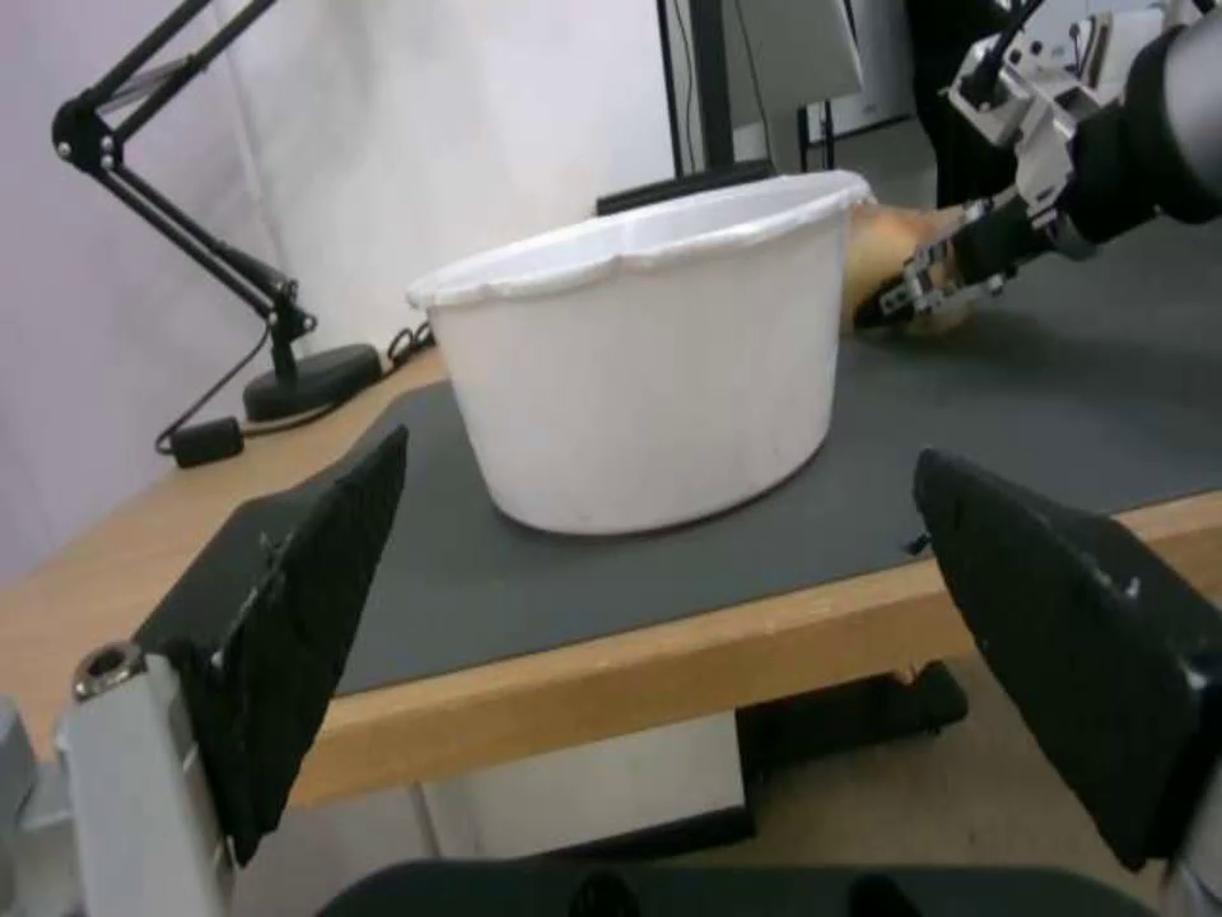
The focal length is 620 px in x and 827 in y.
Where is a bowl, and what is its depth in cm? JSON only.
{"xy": [649, 368], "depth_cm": 24.4}
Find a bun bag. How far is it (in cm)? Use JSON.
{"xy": [892, 250], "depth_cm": 40.7}
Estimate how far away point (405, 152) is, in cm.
80.4
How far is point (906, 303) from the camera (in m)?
0.396
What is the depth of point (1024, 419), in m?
0.292
